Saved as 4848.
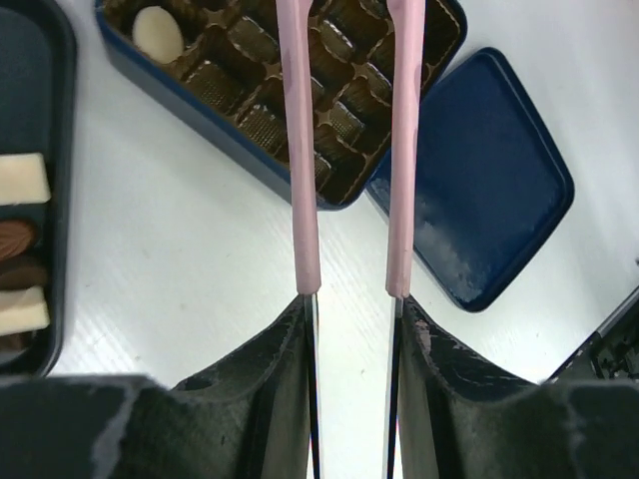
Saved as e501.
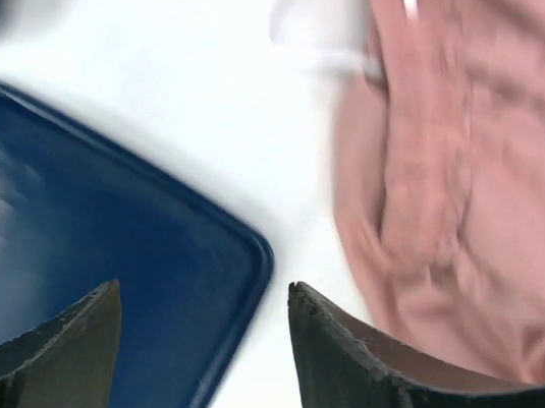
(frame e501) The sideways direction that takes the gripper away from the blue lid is right.
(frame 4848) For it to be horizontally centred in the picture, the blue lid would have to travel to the left.
